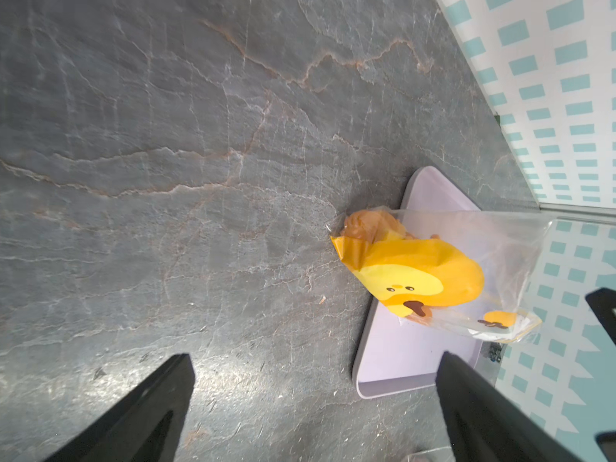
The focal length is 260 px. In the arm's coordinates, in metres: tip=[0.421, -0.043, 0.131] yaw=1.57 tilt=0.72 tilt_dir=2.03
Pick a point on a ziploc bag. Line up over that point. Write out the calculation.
Ziploc bag: at (444, 266)
Spot straight below the gripper: (212, 277)
Error right in the image: about 0.132 m
Error up in the image: about 0.006 m
Image right, in the arm's axes = (cos(yaw), sin(yaw)) = (cos(1.57), sin(1.57)) = (0.001, 1.000)
Image up, in the arm's axes = (-sin(yaw), cos(yaw)) = (-1.000, 0.001)
Move = error right * image right + error up * image up = 0.132 * (0.001, 1.000) + 0.006 * (-1.000, 0.001) = (-0.006, 0.132) m
New position = tip + move = (0.421, -0.043) + (-0.006, 0.132) = (0.415, 0.089) m
Distance to move = sqrt((-0.006)^2 + 0.132^2) = 0.132 m
Lined up before the move (within 0.02 m)? 0.132 >= 0.02, so no
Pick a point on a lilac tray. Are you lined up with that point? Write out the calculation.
Lilac tray: at (400, 349)
Spot straight below the gripper: (212, 277)
Error right in the image: about 0.239 m
Error up in the image: about -0.151 m
Image right, in the arm's axes = (cos(yaw), sin(yaw)) = (cos(1.57), sin(1.57)) = (0.001, 1.000)
Image up, in the arm's axes = (-sin(yaw), cos(yaw)) = (-1.000, 0.001)
Move = error right * image right + error up * image up = 0.239 * (0.001, 1.000) + (-0.151) * (-1.000, 0.001) = (0.151, 0.239) m
New position = tip + move = (0.421, -0.043) + (0.151, 0.239) = (0.572, 0.196) m
Distance to move = sqrt(0.151^2 + 0.239^2) = 0.283 m
Lined up (within 0.02 m)? 0.283 >= 0.02, so no
